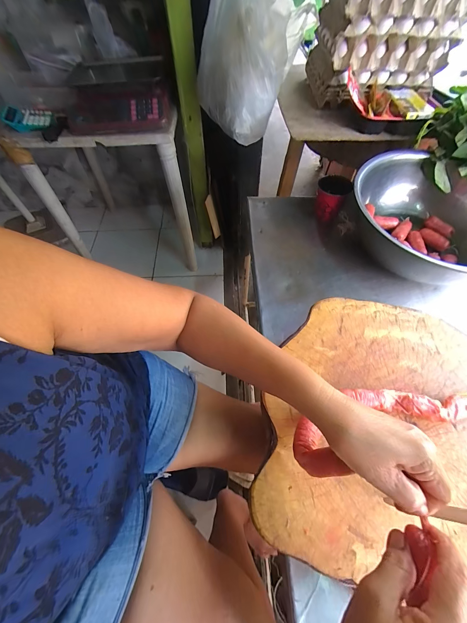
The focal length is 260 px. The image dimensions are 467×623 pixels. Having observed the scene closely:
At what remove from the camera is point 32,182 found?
1.032 metres

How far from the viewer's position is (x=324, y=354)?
0.405 m

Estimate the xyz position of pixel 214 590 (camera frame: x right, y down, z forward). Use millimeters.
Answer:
(-28, 402, 374)

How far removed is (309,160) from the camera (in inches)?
84.30

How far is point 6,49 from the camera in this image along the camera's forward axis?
1.047 meters

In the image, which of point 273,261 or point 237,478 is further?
point 237,478

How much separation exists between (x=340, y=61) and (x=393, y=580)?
978 mm

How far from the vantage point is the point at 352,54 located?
64.7 cm

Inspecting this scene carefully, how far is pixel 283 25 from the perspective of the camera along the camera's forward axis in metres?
0.654

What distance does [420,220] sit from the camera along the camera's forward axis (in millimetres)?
684

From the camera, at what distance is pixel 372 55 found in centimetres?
64.1

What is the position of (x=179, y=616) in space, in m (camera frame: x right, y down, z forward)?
(-0.069, 0.388, 0.331)

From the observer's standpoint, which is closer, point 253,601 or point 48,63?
point 253,601

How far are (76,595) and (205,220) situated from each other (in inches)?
52.39

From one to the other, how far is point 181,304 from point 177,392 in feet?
0.682

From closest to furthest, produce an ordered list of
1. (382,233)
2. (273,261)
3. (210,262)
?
1. (382,233)
2. (273,261)
3. (210,262)

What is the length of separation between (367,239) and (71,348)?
0.597 meters

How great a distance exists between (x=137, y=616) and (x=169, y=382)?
29.6 centimetres

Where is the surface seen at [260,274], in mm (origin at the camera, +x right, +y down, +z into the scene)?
(64, -87, 618)

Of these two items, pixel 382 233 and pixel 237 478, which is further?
pixel 237 478

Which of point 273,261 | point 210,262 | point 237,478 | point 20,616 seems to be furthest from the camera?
point 210,262

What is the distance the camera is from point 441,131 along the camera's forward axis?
0.599 metres

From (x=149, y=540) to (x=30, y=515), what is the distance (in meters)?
0.283
